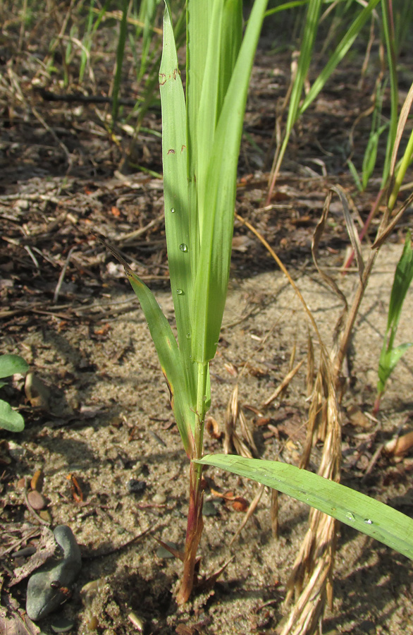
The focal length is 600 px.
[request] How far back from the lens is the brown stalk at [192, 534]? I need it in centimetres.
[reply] 17.8 centimetres
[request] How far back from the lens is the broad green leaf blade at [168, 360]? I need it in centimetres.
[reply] 16.5 centimetres
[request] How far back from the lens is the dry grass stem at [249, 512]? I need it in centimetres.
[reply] 20.5 centimetres
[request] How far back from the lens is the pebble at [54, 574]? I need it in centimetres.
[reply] 18.9 centimetres
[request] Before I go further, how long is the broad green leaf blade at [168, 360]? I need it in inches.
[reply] 2.1 inches
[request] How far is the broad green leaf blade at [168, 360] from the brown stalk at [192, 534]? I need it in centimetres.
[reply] 5.5 centimetres
